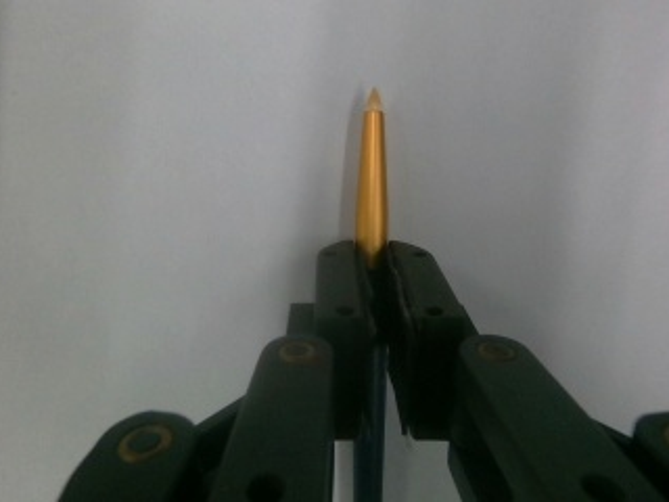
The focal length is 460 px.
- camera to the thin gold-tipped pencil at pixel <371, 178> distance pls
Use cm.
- It's about 10.5 cm away.
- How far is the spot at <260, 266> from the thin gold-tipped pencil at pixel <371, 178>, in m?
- It's about 0.033 m.
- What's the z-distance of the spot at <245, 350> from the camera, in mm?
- Somewhere near 108 mm.
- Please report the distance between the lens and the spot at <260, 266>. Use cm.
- It's about 10.7 cm away.
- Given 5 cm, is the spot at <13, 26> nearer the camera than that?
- nope
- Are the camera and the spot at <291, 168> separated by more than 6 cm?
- yep
